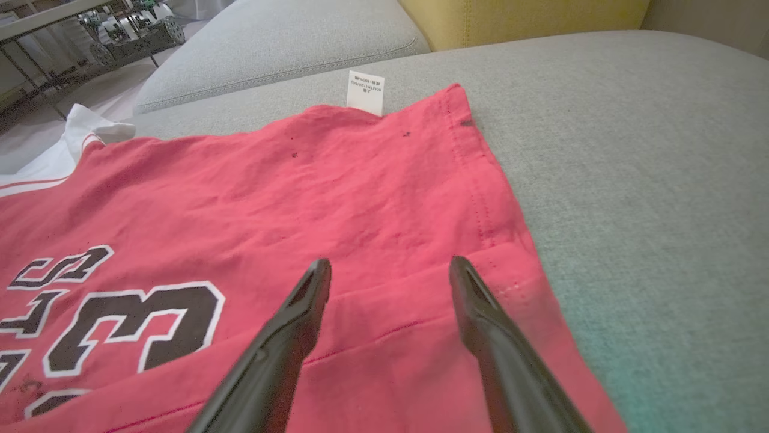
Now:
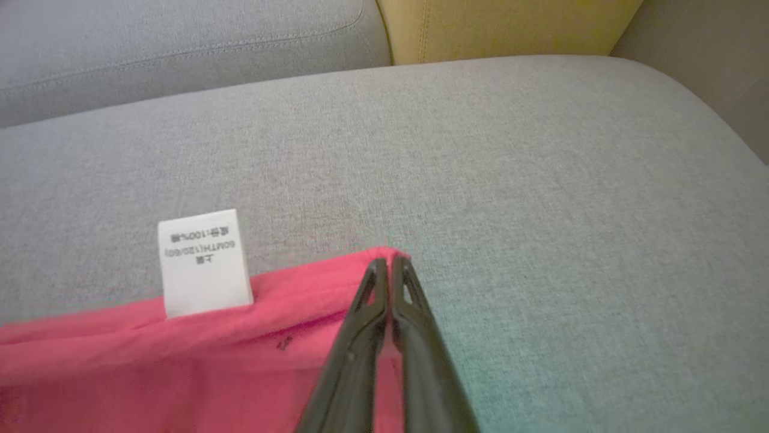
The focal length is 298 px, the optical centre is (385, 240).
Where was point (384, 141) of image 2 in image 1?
[442, 63]
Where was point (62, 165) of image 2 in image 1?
[204, 104]
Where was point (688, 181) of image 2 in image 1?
[710, 63]
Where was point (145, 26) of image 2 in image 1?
[257, 57]
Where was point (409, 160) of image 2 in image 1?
[463, 68]
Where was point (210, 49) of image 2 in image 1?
[302, 67]
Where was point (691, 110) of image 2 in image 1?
[705, 38]
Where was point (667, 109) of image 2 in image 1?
[682, 37]
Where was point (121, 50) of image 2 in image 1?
[238, 72]
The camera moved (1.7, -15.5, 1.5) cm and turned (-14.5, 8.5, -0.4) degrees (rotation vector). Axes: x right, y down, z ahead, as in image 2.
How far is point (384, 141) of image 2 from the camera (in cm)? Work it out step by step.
Match in image 1: (442, 63)
Lens distortion: small
Corrected for the turn = (442, 63) rotated by (14.5, -8.5, 0.4) degrees = (406, -54)
Shift in y = -54 - 141 = -195 px
Pixels from centre = -54 - 240 = -294 px
Depth = (focal length * move down - pixels from centre * move ahead) / shift = (298 * (-15.5) - (-294) * 1.5) / (-195) = (-4619 - (-441)) / (-195) = -4178 / (-195) = 21.4 cm
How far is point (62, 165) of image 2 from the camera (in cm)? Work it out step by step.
Match in image 1: (204, 104)
Lens distortion: too large to triangulate
Depth by eye ~ 21.5 cm
